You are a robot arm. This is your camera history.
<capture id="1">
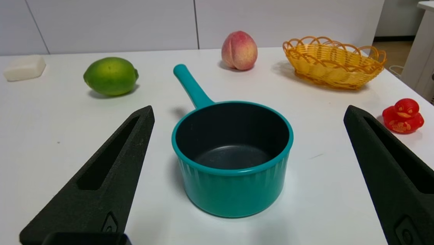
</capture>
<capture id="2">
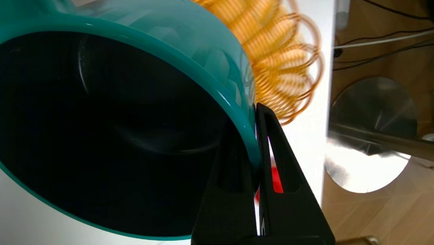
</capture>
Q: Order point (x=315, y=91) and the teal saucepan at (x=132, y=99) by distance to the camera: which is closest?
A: the teal saucepan at (x=132, y=99)
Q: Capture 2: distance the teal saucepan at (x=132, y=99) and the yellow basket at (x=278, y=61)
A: ~18.3 centimeters
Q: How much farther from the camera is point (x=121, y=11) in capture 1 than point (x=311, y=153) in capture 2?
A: 31.3 centimeters
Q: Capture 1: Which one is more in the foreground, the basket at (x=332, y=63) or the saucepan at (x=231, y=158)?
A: the saucepan
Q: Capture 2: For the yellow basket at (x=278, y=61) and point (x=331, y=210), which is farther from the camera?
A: point (x=331, y=210)
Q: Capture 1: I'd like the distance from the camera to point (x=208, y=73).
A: ~49.8 centimeters
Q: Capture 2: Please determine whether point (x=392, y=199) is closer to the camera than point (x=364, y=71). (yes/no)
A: no
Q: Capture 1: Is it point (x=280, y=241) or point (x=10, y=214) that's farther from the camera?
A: point (x=10, y=214)
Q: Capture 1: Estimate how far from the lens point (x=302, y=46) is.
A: ~46.9 centimeters
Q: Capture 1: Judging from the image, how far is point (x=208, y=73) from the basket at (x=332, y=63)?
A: ~22.7 centimeters
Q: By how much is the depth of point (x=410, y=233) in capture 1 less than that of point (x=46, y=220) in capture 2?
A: 19.7 centimeters
